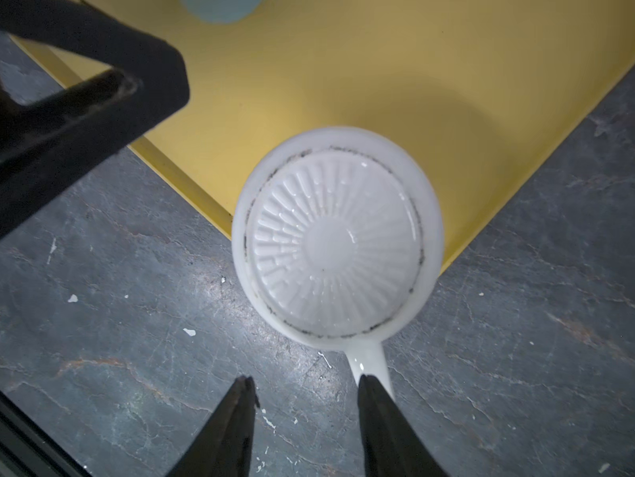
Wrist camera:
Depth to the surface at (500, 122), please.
That's 6.9 in.
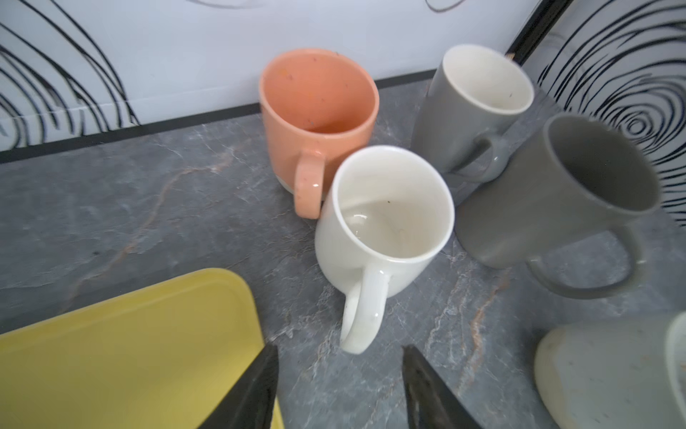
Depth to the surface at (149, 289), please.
That's 7.0 in.
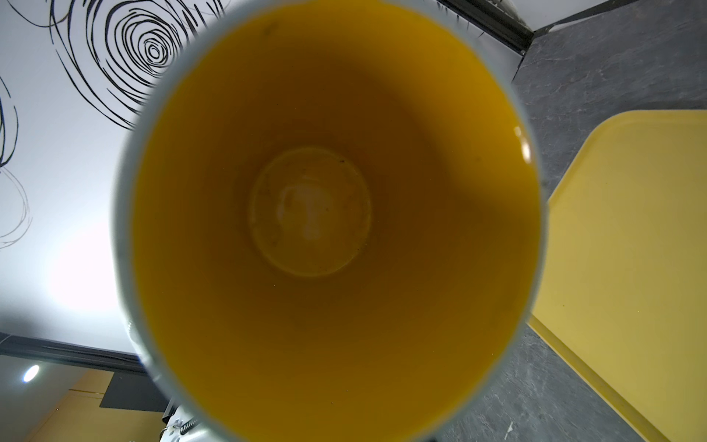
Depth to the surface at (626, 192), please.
That's 11.2 in.
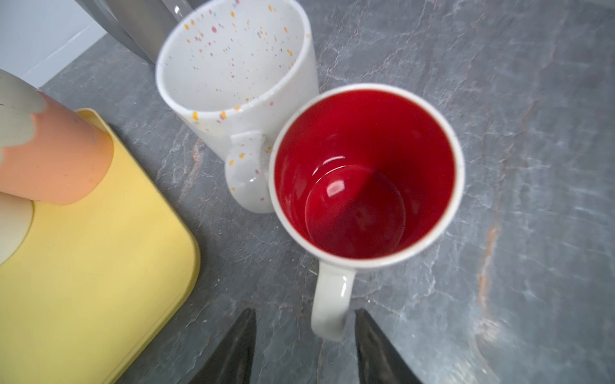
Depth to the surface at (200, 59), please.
That's 5.7 in.
